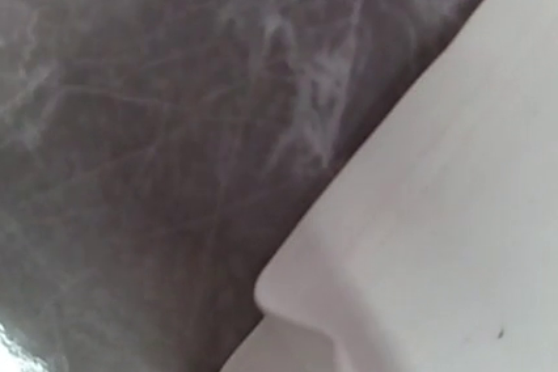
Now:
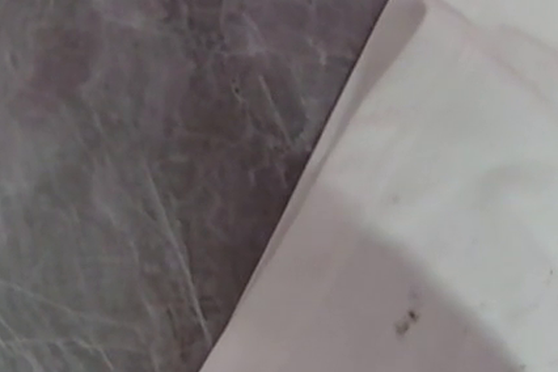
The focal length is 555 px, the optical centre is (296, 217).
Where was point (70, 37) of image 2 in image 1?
out of view
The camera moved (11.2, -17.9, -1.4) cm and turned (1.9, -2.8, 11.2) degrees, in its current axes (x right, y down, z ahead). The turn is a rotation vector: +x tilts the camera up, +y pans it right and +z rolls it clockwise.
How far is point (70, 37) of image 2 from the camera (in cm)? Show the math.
Match in image 1: out of view, so can't triangulate
Depth by eye ≈ 14.3 cm
